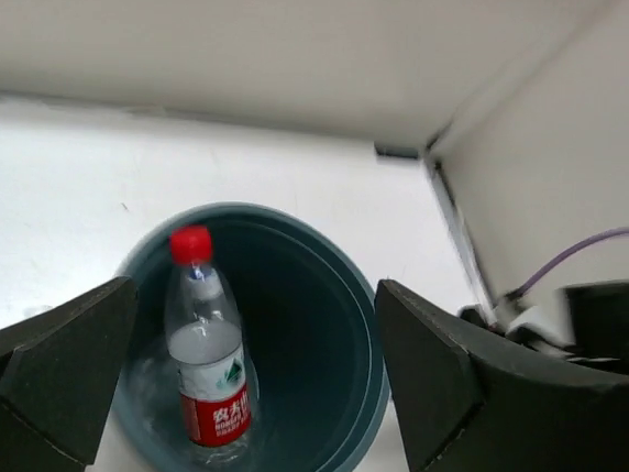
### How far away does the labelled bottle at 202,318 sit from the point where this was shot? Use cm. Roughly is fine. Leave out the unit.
36

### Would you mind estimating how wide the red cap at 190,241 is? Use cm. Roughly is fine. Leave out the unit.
3

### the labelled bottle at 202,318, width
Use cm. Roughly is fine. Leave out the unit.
6

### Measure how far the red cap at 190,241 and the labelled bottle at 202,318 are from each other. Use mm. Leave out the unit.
69

